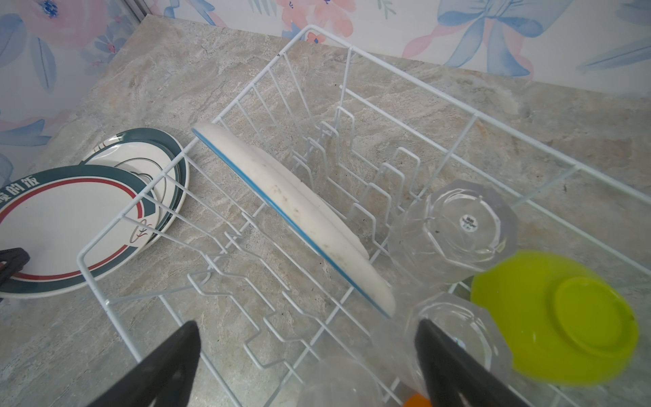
How far is the dish rack at [367, 175] in front of your fingers, counting only the direction they point in meters? 0.241
left or right to line up w/ the plate at [57, 207]? left
Sideways, where's the dish rack at [367, 175] compared to the fingertips in meters? Use signs: + is left. -0.087
Would the lime-green bowl at [564, 318] remain out ahead of the end effector after it moves 0.07 metres forward? No.
How far in the gripper's pointing direction does the plate at [57, 207] lie beyond the fingertips in meters? 0.230
Does the lime-green bowl at [564, 318] appear on the right-hand side relative to the gripper? Yes.
